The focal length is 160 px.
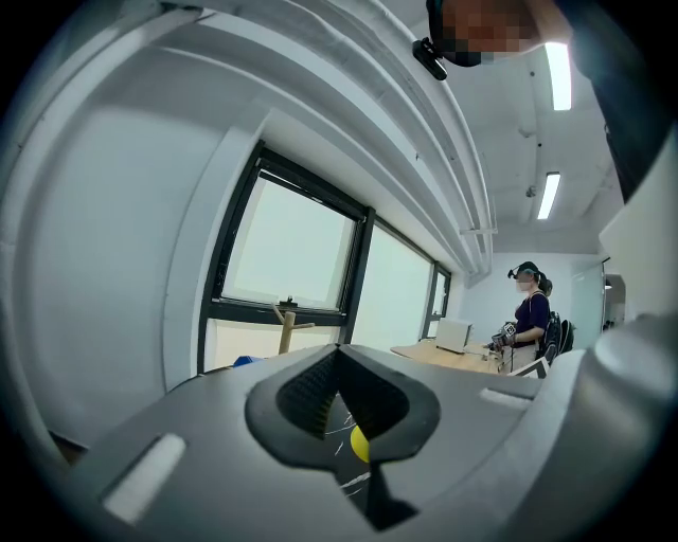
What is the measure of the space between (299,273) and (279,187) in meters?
0.55

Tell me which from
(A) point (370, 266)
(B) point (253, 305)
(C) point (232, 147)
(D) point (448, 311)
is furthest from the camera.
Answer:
(D) point (448, 311)

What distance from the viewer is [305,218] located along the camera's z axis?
1002mm

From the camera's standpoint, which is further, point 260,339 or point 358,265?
point 358,265

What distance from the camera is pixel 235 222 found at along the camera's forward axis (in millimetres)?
684

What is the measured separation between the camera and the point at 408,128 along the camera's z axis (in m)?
0.65

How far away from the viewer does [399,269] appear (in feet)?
5.56

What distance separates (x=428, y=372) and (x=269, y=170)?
3.273ft

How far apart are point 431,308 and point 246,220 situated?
2600 millimetres

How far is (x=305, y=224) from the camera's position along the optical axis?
100.7cm

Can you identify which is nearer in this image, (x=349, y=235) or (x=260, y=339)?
(x=260, y=339)

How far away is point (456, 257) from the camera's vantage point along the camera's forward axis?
2135 mm

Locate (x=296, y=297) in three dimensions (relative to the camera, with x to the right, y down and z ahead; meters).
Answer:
(-0.269, 0.204, 0.995)

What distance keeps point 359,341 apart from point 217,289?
1161 mm

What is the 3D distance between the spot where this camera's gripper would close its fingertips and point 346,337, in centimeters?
111.1

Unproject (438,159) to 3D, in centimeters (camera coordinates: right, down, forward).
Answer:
(62.4, -67.0, 79.3)

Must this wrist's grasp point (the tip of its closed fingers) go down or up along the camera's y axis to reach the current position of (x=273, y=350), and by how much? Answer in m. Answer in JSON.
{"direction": "down", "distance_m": 0.468}

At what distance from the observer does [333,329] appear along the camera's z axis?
114.1 centimetres

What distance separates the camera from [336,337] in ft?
3.82

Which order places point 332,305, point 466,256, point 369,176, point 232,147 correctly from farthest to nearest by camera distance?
point 466,256 > point 332,305 > point 369,176 > point 232,147

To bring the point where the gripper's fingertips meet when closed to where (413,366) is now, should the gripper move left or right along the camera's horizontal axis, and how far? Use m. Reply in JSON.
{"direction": "right", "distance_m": 0.032}

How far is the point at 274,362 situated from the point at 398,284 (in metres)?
1.76

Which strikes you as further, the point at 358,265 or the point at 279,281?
the point at 358,265

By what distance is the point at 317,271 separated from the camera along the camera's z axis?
1.08 m

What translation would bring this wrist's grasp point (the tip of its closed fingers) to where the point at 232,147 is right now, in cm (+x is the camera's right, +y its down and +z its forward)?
(-37.0, -46.1, 30.4)

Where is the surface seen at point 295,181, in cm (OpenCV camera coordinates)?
(-25.3, -50.0, 86.1)

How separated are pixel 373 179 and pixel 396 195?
0.24 m
